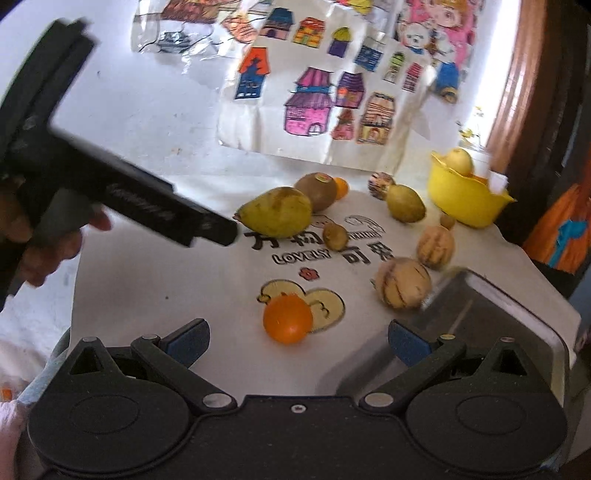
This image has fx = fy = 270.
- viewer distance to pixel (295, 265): 26.1 centimeters
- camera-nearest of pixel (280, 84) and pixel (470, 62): pixel (280, 84)
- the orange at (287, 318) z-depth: 17.7 centimeters
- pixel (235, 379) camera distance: 15.2 centimeters
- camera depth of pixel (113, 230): 23.2 centimeters
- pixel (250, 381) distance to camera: 15.4 centimeters
